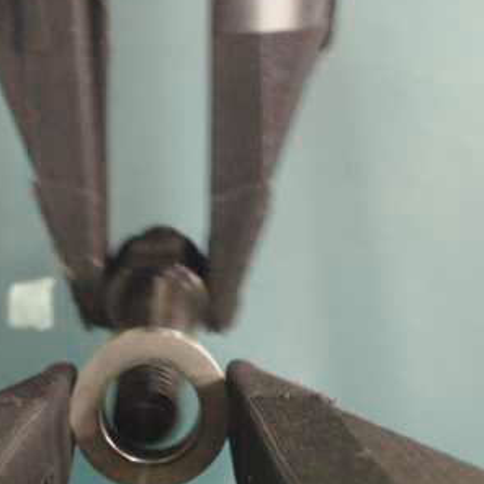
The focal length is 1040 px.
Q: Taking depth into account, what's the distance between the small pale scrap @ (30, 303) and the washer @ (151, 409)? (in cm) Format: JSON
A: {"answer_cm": 11.3}
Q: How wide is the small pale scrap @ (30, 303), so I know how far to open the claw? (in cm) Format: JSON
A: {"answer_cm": 1.2}
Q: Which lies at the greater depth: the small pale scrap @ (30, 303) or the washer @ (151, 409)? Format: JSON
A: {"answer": "small pale scrap"}
